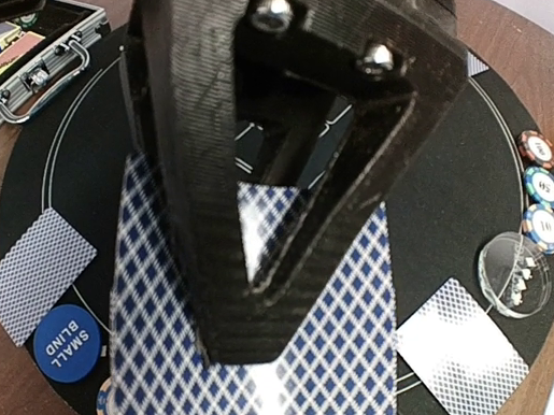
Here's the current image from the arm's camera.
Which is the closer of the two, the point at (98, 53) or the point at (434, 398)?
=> The point at (434, 398) is nearer the lens.
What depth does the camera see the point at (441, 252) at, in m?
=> The point at (441, 252) sits about 0.220 m away.
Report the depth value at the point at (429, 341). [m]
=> Depth: 0.190 m.
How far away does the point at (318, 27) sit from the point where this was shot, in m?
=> Close to 0.052 m.
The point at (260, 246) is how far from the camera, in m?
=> It's about 0.072 m away.
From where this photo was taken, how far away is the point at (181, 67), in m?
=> Approximately 0.047 m.
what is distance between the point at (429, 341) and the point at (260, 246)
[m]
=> Around 0.165 m, point to point.
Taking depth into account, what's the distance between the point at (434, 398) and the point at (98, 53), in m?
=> ~0.411 m
